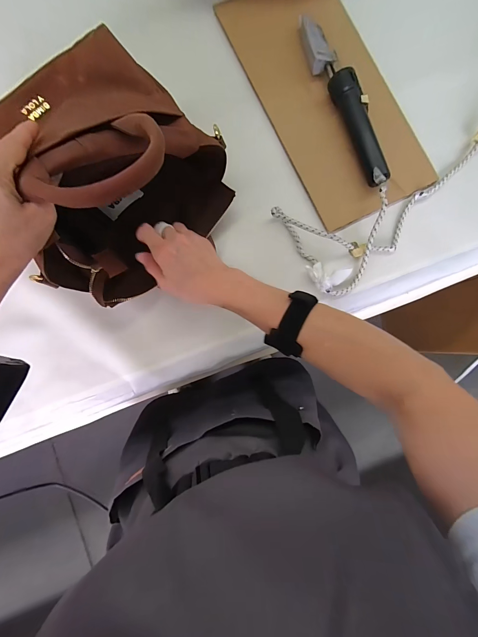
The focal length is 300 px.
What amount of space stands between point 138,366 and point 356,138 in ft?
1.46

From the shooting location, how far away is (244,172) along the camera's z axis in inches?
17.13

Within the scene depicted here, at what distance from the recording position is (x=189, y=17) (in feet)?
1.50

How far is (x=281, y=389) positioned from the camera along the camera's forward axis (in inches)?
20.12

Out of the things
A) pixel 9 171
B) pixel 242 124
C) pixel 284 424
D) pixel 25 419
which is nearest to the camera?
pixel 9 171

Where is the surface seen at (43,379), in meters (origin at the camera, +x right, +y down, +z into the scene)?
(-0.256, 0.080, 0.386)

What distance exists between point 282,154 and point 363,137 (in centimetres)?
11.3

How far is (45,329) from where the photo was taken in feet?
1.24

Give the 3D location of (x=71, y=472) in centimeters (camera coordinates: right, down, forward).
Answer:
(-67.8, 62.2, 119.7)

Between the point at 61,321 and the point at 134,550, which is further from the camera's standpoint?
the point at 61,321

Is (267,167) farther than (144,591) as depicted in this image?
Yes

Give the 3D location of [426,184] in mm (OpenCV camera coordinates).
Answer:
(280, -200, 440)

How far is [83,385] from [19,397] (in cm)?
7.5

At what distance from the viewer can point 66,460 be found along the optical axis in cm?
118.2

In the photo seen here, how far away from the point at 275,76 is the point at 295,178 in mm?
163

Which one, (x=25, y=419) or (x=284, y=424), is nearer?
(x=284, y=424)

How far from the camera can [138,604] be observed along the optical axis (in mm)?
164

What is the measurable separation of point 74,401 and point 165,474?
0.17 m

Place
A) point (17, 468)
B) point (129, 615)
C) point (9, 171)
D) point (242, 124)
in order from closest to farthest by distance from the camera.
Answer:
point (129, 615) → point (9, 171) → point (242, 124) → point (17, 468)

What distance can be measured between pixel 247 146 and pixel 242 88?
0.305 ft

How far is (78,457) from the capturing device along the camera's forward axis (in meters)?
1.23

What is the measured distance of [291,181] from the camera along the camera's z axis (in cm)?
43.3

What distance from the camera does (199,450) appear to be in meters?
0.33
